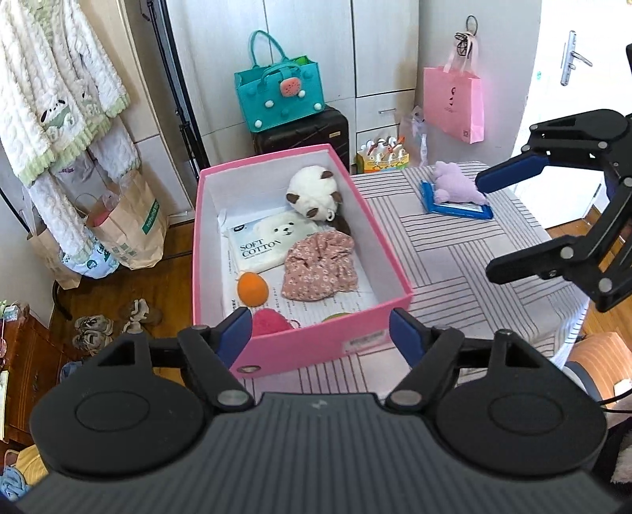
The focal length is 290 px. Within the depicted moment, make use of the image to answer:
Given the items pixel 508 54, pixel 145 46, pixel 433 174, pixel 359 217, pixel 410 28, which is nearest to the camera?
pixel 359 217

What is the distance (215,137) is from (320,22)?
2.062 ft

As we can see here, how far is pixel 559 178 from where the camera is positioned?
3.218 feet

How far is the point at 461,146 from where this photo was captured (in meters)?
1.109

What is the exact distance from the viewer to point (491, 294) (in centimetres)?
36.5

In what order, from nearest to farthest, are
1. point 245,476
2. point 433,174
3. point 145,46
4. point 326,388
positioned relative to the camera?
point 245,476
point 326,388
point 433,174
point 145,46

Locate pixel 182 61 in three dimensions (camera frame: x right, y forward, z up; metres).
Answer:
(-0.487, 0.831, 0.658)

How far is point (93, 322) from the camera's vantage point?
101.1 cm

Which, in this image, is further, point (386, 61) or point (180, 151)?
point (180, 151)

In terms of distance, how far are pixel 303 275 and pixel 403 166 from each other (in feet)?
3.969

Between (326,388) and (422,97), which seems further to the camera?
(422,97)

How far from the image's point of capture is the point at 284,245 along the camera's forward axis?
41.9 cm

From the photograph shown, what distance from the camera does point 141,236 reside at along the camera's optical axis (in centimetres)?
100.1

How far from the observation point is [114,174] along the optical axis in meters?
0.997

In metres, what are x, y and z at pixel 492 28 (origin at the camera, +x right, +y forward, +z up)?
(0.605, 0.680, 0.749)

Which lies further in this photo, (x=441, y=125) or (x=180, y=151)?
(x=180, y=151)

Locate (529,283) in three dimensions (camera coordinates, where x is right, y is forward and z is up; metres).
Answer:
(0.326, 0.367, -0.061)

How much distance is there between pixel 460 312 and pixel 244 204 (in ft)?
1.213

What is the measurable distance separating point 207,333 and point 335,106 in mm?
1285

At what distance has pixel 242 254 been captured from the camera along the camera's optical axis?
1.346 ft

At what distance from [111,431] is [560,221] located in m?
1.859

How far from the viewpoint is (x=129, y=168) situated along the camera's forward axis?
1.034 meters

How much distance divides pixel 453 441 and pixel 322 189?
398 mm
